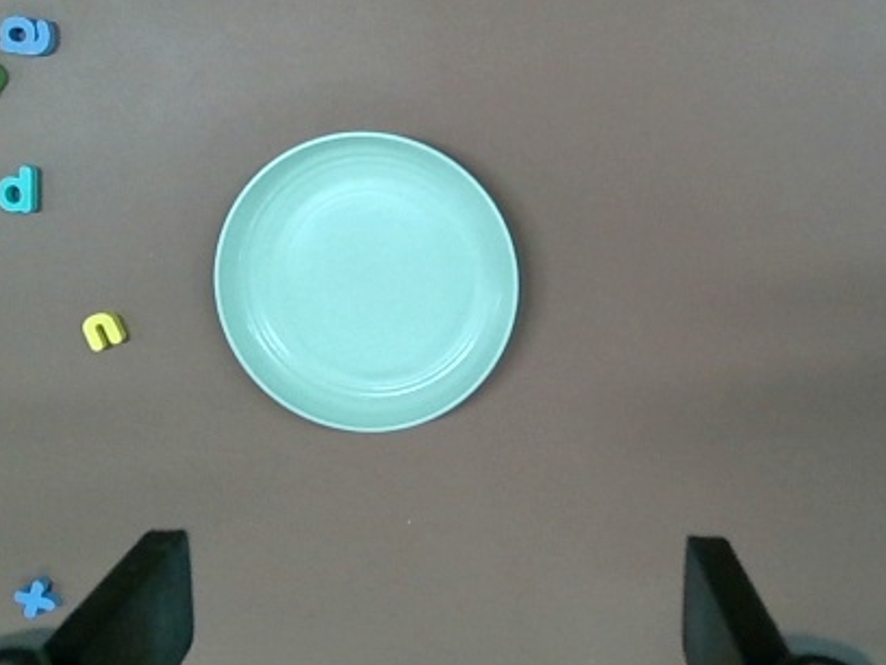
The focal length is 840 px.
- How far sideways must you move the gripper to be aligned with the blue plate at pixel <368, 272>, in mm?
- Best guess: 74 mm to the left.
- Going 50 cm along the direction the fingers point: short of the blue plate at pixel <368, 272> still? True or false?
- False
